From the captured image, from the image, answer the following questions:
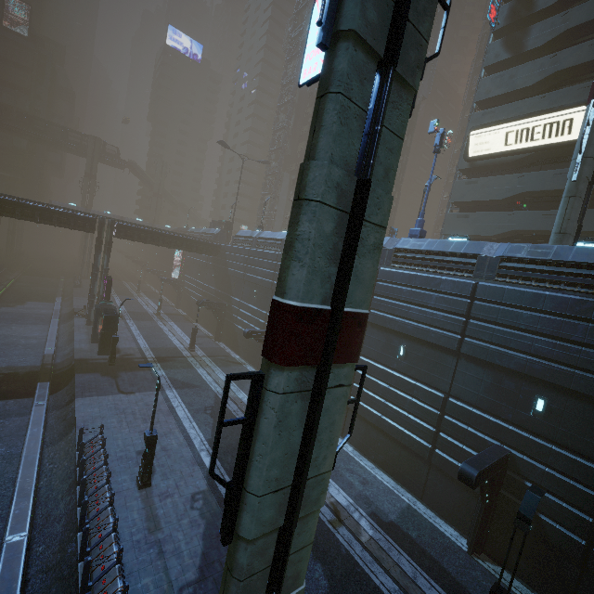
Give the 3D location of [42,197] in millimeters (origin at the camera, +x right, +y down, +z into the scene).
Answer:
(-65569, -25678, 76438)

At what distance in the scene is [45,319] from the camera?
35344mm

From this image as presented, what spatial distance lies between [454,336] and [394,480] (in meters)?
9.11

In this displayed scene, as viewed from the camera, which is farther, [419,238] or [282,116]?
[282,116]

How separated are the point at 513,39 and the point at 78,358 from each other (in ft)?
148

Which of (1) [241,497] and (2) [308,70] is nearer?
(1) [241,497]

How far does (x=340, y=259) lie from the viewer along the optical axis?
5586 mm

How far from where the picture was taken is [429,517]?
1483cm

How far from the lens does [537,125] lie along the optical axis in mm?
22422

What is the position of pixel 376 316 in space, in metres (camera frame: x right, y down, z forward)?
(5.08, 1.22, 19.03)

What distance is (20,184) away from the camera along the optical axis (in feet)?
227

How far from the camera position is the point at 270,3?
6681 cm

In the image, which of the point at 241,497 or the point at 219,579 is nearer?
the point at 241,497

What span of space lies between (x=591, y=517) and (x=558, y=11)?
114ft

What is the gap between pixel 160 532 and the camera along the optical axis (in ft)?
37.1

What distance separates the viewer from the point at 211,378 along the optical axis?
25.9m

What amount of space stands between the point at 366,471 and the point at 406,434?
3318 mm

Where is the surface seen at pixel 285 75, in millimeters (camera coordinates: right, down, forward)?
(-2118, -40410, 54219)

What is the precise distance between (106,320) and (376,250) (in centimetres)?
2611

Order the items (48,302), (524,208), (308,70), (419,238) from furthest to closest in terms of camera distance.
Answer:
1. (48,302)
2. (524,208)
3. (419,238)
4. (308,70)

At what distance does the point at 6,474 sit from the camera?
1370 cm

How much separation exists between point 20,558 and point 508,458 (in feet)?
61.1

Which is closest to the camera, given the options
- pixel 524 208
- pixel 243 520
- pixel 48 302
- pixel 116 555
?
pixel 243 520
